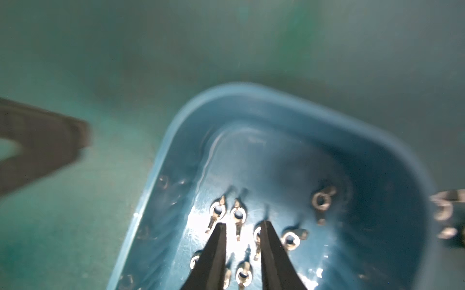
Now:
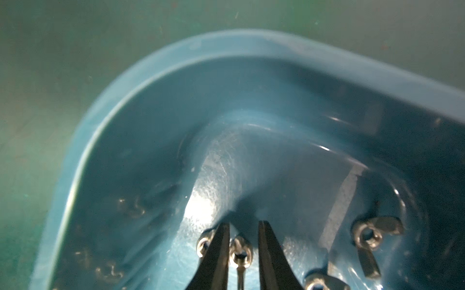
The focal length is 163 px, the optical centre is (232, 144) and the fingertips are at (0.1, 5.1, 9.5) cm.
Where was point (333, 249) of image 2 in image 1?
[299, 212]
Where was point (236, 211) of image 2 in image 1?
[235, 185]
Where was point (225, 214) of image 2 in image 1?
[228, 187]
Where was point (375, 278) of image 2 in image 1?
[323, 224]
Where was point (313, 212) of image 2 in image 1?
[286, 186]
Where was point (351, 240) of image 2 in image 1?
[310, 205]
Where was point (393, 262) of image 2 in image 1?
[337, 217]
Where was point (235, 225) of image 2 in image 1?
[234, 193]
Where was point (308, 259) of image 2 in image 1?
[284, 220]
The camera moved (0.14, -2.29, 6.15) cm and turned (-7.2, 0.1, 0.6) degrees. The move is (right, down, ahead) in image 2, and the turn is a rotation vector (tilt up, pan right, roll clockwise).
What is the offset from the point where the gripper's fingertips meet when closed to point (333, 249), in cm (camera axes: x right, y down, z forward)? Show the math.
Same point in image 1: (299, 212)
Lens distortion: small
With the camera's turn undone = (299, 212) rotated by (7.2, -0.1, -0.6) degrees = (296, 188)
Parallax in y = 188 - 249 = -61 px
Pixels from centre = 188 - 144 = 44 px
Depth = (focal length · move down - pixels from centre · move ahead) / parallax = (163 · (-2.29) - 44 · 6.15) / (-61) = (-373.27 - 270.6) / (-61) = -643.87 / (-61) = 10.6 cm
Right of the camera ≈ 6.6 cm
Down from the camera ≈ 6.4 cm
From the fingertips = (right, down, depth) - fingertips = (6.6, 6.4, 10.6) - (0.1, 5.1, 9.5) = (6.5, 1.3, 1.1) cm
Would closing now pinch that exact spot? no
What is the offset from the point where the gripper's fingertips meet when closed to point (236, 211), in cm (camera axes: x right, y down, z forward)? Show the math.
Same point in image 1: (235, 185)
Lens distortion: small
With the camera's turn undone = (235, 185) rotated by (7.2, -0.1, -0.6) degrees = (235, 164)
Parallax in y = 164 - 211 = -47 px
Pixels from centre = 164 - 144 = 20 px
Depth = (focal length · move down - pixels from centre · move ahead) / parallax = (163 · (-2.29) - 20 · 6.15) / (-47) = (-373.27 - 123) / (-47) = -496.27 / (-47) = 10.6 cm
Right of the camera ≈ 0.3 cm
Down from the camera ≈ 4.1 cm
From the fingertips = (right, down, depth) - fingertips = (0.3, 4.1, 10.6) - (0.1, 5.1, 9.5) = (0.2, -1.0, 1.1) cm
Would closing now pinch that exact spot? maybe
